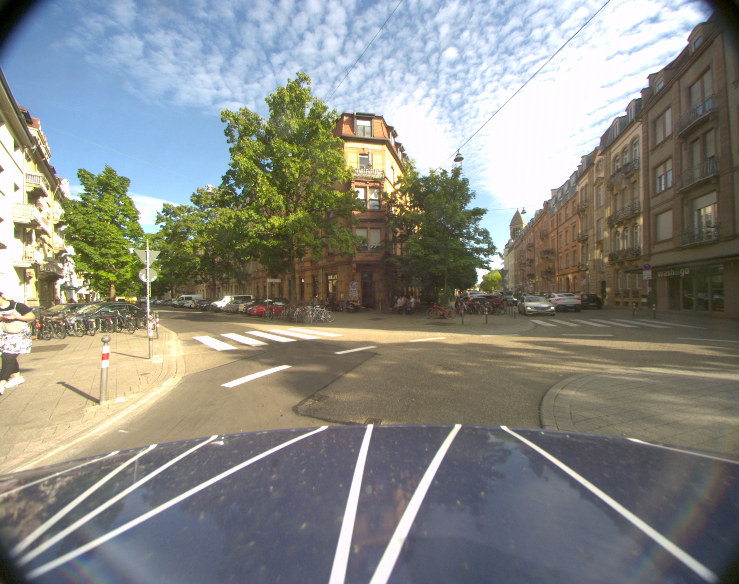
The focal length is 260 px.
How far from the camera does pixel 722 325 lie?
450 inches

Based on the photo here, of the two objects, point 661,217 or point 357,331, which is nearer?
point 357,331

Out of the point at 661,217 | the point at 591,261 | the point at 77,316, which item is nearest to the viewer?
the point at 77,316

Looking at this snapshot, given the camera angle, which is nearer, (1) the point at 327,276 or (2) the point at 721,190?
(2) the point at 721,190

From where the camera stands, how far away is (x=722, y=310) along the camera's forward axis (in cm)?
1394

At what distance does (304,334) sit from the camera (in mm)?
11768

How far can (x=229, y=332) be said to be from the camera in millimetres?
12608

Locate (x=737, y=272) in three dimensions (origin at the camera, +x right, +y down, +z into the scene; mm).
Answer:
(18621, -1141, 13192)

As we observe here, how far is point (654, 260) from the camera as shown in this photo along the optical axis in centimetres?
1944

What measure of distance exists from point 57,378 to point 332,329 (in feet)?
29.8

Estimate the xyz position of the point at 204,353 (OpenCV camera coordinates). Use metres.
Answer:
(-5.13, 1.79, 8.02)

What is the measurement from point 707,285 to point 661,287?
389cm

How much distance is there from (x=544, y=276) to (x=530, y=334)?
150 feet

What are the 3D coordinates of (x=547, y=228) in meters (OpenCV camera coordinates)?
(31.81, -11.98, 46.69)

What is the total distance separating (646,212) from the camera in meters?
20.1

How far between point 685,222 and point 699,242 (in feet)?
8.36

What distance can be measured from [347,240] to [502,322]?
10367mm

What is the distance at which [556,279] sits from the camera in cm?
4169

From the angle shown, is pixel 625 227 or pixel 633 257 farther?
pixel 625 227

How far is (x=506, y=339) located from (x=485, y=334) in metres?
1.19

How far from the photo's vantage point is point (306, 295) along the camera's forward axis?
93.7ft

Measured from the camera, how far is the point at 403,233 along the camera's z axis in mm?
25410

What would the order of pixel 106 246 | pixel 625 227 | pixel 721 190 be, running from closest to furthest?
pixel 721 190, pixel 106 246, pixel 625 227
